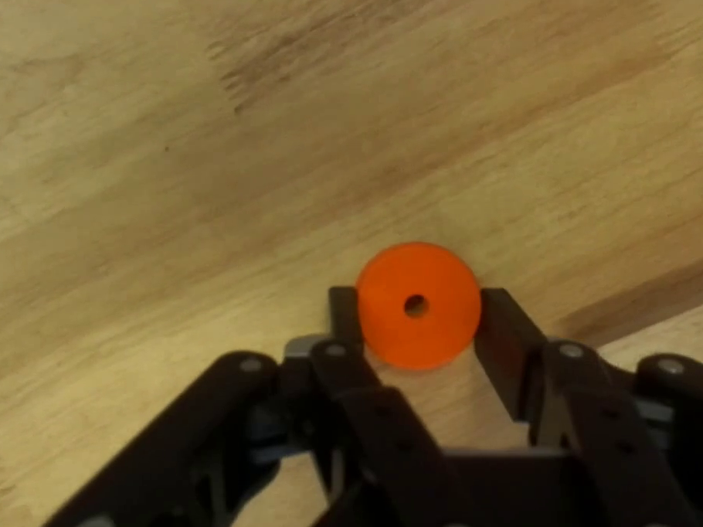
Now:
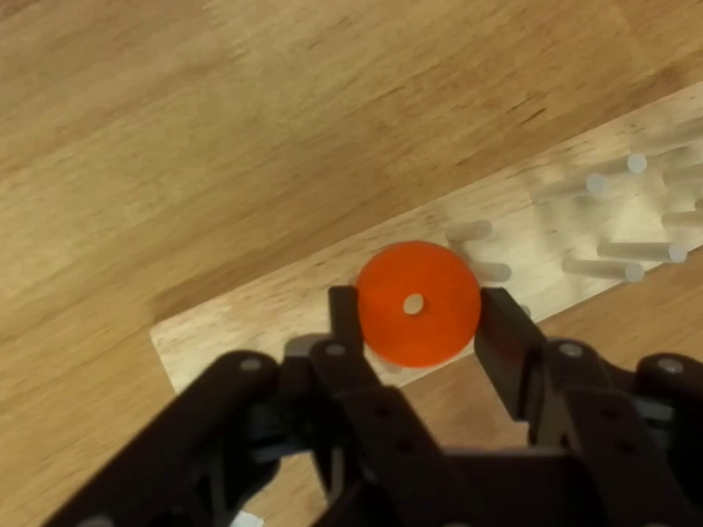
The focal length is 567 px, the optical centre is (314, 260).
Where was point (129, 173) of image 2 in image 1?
[551, 177]
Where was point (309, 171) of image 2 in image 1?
out of view
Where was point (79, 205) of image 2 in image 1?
[497, 211]
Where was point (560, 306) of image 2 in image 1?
out of view
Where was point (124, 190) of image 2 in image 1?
[545, 196]
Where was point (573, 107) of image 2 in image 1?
out of view
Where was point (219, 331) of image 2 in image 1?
hidden
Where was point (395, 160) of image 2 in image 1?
out of view
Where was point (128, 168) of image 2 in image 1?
[550, 172]
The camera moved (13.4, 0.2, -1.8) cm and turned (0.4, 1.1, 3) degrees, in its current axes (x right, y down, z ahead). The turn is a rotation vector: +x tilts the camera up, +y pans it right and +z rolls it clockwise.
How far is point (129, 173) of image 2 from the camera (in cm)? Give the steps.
Match in image 1: (551, 177)
Lens distortion: small
Without the rotation = (551, 177) rotated by (-0.4, -1.1, -3) degrees = (534, 170)
Shift in x = 534 - 129 = 405 px
Pixels from centre = 534 - 314 = 220 px
Depth = (focal length * move right - pixels from centre * move ahead) / shift = (567 * 13.4 - 220 * (-1.8)) / 405 = (7597.8 - (-396)) / 405 = 7993.8 / 405 = 19.7 cm
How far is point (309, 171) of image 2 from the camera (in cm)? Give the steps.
Match in image 1: out of view, so can't triangulate
Depth ≈ 20.3 cm
